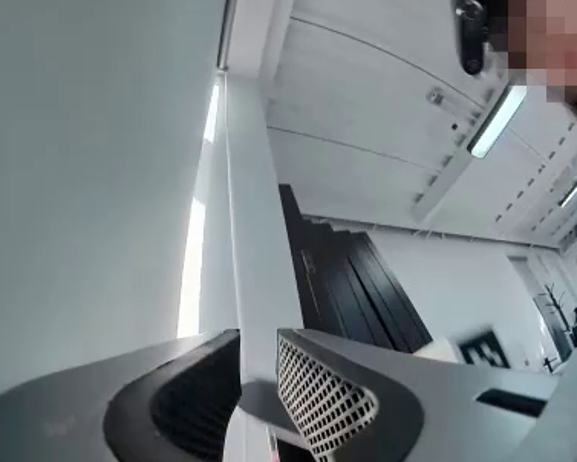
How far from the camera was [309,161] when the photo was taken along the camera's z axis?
1.86 metres

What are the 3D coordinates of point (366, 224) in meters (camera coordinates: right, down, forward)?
(0.824, -0.068, 2.411)

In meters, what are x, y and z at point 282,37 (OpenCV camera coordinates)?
(-0.006, -1.057, 1.032)

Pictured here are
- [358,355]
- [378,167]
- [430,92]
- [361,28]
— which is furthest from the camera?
[378,167]

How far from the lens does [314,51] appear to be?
1.22 meters

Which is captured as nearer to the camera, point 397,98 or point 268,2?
point 268,2

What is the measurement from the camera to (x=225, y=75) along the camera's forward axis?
0.96m

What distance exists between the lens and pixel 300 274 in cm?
41.3

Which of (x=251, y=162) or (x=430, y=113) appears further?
(x=430, y=113)

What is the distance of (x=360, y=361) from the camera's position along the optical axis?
0.253 ft

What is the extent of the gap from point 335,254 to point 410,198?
212.6 cm

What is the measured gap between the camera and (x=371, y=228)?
7.968 feet

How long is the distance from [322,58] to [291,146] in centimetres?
67.5

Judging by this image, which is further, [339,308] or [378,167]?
[378,167]

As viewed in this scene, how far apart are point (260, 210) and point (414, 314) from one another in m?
0.49

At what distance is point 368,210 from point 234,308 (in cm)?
227.5

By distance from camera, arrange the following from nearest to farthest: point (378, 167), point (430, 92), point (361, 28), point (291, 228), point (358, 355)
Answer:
point (358, 355) → point (291, 228) → point (361, 28) → point (430, 92) → point (378, 167)

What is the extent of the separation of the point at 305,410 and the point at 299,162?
1.88 metres

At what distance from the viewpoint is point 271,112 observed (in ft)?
4.98

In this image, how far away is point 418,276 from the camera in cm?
220.6

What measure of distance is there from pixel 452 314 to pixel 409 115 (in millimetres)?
1892

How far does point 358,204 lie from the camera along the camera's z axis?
2.28 m

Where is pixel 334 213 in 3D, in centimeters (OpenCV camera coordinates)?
(44.6, -16.8, 223.5)
